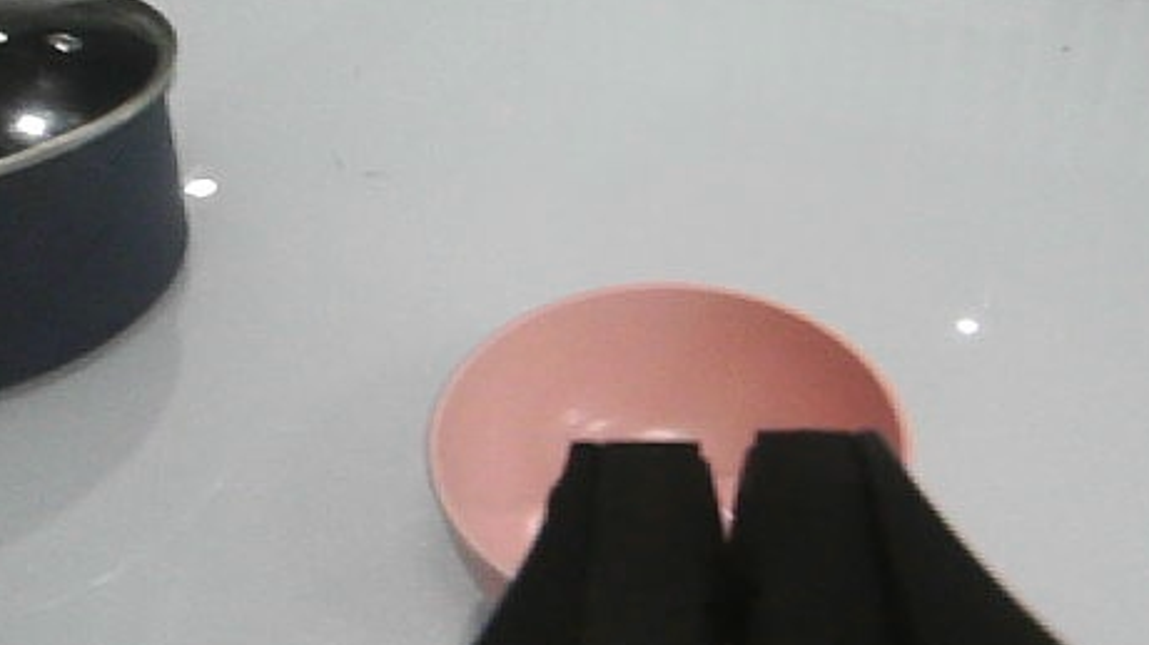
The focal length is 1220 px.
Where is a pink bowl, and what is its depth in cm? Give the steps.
Location: (624, 362)
Endpoints: (434, 478), (840, 341)
Span in the image = √((840 − 434)² + (478 − 341)²) = 428 px
Physical span ≈ 13.2 cm
Distance = focal length × physical span / span in the image = 1220 × 13.2 / 428 = 37.6 cm
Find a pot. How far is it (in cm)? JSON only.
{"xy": [43, 173], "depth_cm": 38.5}
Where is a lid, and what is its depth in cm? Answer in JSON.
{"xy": [26, 68], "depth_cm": 42.0}
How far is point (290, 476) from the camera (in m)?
0.40
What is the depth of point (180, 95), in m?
0.61
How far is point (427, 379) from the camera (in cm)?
44.3
